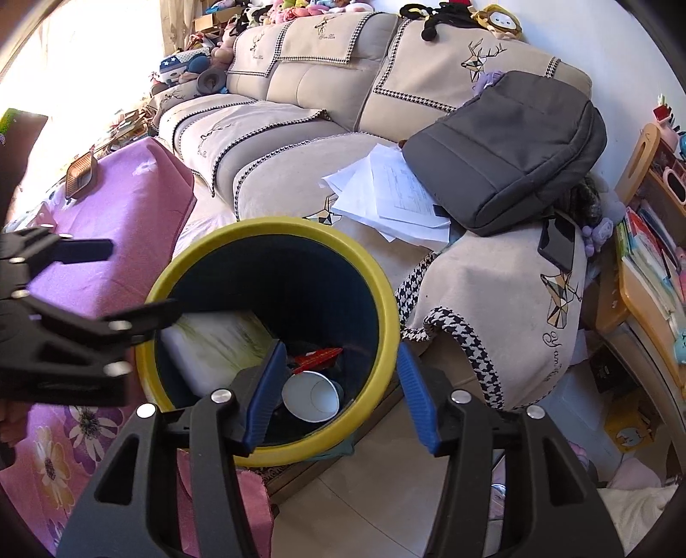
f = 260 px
Q: Say the depth of the sofa located at 300,86.
A: 40.4 in
Q: Work out whether pixel 261,92 or the red wrapper located at 317,357 is the more distant one.
A: pixel 261,92
Q: The white paper cup located at 311,397 or the white packet located at 214,344: which one is nearer the camera?
A: the white packet
Q: Estimate depth: pixel 414,187.
A: 20.2 in
Q: Please tell me whether pixel 151,274 or pixel 160,376 is farther from the camera.
A: pixel 151,274
